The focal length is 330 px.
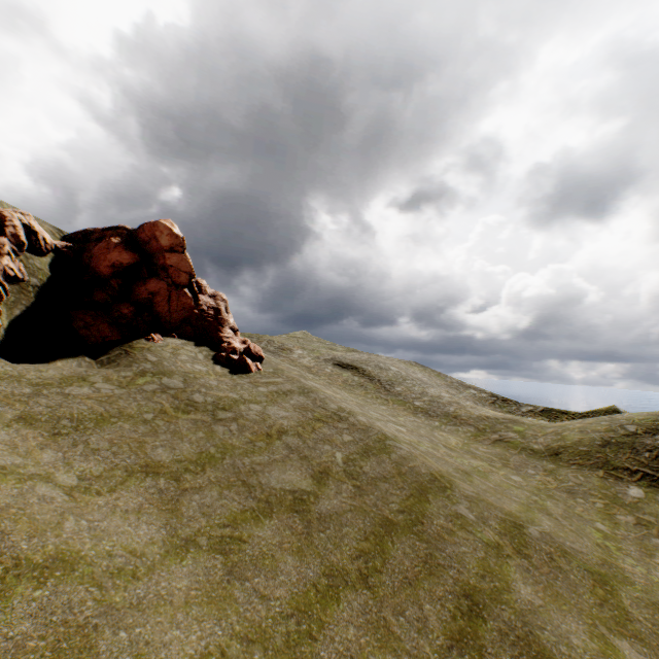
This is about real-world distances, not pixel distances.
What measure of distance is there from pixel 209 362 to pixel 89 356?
6388 millimetres

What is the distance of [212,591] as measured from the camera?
829 cm

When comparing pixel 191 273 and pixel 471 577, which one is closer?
pixel 471 577

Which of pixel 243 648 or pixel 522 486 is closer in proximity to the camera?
pixel 243 648

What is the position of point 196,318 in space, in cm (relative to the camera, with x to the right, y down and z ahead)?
(-984, -80, 2431)

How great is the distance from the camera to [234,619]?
784cm

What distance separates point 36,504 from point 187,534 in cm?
385

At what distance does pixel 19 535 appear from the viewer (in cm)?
728

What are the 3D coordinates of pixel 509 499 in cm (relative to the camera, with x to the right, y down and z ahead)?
(927, 879, 1700)

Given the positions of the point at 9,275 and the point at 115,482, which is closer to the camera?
the point at 115,482

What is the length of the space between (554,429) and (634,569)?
17.0m

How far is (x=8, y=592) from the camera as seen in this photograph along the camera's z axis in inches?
247

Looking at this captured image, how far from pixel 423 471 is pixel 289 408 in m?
7.62

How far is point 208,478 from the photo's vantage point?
12.0m

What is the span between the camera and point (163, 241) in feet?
74.1

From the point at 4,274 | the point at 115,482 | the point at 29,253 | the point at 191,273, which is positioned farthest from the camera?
the point at 191,273

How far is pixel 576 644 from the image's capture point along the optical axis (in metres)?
9.37

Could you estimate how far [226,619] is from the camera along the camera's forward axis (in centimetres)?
775

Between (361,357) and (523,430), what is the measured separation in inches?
929

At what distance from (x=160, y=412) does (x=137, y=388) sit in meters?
2.15

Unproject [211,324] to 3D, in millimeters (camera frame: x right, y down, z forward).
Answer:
(-8845, -348, 24719)

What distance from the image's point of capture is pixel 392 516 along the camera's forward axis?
12.6 meters

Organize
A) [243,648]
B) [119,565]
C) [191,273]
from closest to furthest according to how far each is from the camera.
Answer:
[243,648], [119,565], [191,273]
